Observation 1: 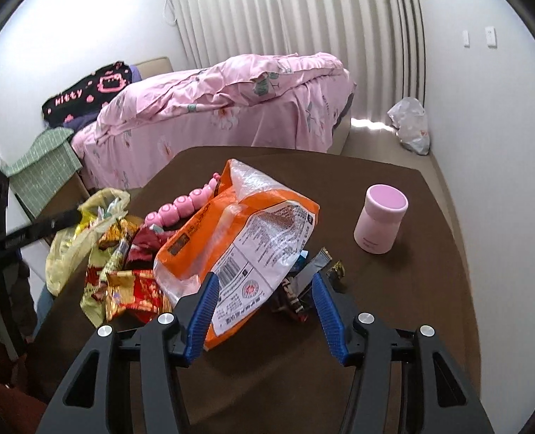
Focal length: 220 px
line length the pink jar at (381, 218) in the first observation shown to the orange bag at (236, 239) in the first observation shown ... 5.7 inches
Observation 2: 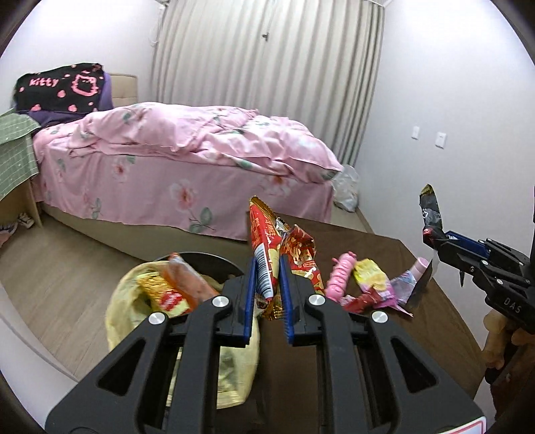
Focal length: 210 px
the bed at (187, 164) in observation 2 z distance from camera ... 24.0 inches
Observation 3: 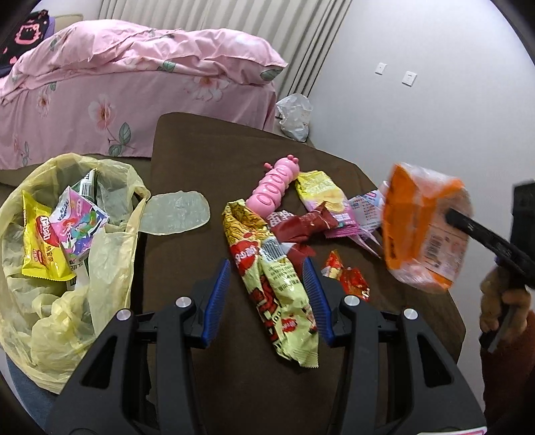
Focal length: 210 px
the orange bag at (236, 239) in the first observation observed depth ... 7.3 inches
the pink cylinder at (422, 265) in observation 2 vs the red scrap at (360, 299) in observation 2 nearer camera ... The red scrap
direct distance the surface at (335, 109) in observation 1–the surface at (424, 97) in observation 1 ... 55.6 inches
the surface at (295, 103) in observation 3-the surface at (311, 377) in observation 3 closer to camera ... The surface at (311, 377) in observation 3
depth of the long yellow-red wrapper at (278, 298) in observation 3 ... 5.6 inches
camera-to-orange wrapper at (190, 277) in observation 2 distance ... 10.6 inches
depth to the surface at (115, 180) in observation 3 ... 8.2 inches
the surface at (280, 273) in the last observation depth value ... 6.0 inches
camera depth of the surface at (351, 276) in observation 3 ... 7.0 inches
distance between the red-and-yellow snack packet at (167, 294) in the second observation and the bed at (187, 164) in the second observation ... 18.1 inches
